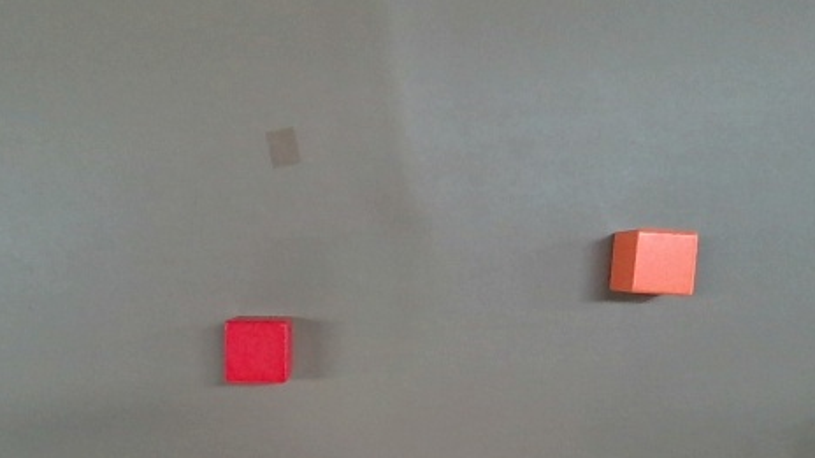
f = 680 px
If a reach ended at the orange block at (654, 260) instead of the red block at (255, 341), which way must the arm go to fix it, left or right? Left.
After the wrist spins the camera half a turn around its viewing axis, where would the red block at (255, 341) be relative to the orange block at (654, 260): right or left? Right.
